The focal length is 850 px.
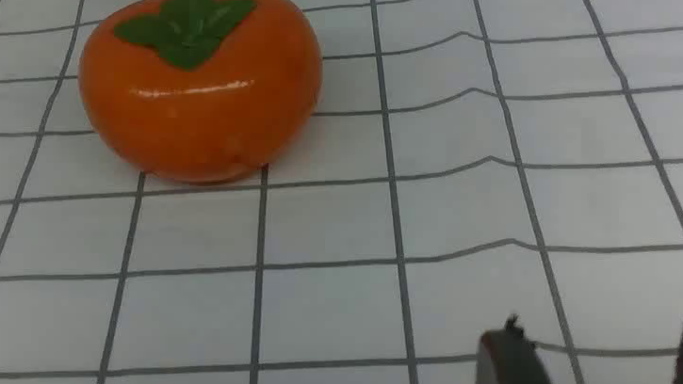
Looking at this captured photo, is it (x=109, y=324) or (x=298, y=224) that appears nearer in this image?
(x=109, y=324)

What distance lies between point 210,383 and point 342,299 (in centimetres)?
5.0

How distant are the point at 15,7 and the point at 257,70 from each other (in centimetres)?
20.2

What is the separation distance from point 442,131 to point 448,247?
2.32 inches

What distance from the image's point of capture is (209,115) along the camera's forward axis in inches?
11.04

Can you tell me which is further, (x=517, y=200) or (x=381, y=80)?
(x=381, y=80)

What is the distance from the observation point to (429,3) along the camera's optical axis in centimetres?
39.4

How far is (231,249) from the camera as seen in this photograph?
0.967 feet

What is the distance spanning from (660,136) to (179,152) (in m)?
0.17

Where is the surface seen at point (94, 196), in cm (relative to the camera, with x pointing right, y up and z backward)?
(-9.4, -0.2, -31.8)

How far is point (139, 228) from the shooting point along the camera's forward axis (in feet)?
1.00

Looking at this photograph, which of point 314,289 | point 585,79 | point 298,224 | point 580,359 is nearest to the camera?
point 580,359

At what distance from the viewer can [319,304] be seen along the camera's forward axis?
0.904 ft

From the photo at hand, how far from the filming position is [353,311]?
0.895 feet

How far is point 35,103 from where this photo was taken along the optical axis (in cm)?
36.3

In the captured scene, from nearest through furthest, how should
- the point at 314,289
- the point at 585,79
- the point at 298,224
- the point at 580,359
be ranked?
the point at 580,359 < the point at 314,289 < the point at 298,224 < the point at 585,79

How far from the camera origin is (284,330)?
0.27m

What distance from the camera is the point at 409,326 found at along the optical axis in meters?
0.27

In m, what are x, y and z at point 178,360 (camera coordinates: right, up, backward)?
(-0.051, -0.053, -0.263)

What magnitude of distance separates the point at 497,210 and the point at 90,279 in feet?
0.47

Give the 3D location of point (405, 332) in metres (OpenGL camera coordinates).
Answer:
(0.020, -0.043, -0.265)

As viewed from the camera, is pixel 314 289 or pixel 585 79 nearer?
pixel 314 289

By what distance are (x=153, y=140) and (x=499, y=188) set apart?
12.2cm
